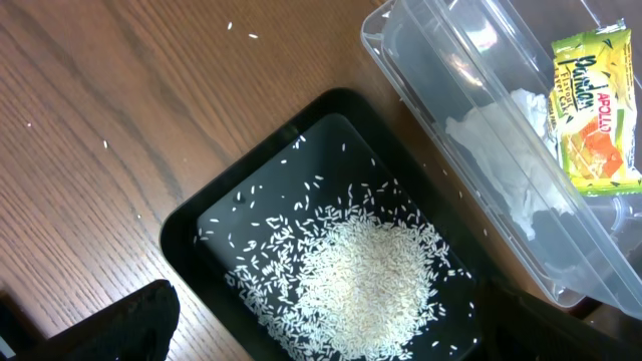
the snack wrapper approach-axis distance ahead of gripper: 18.7 cm.
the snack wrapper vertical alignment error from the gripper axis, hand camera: Up: 1.9 cm.
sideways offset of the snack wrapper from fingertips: Right: 21.2 cm.
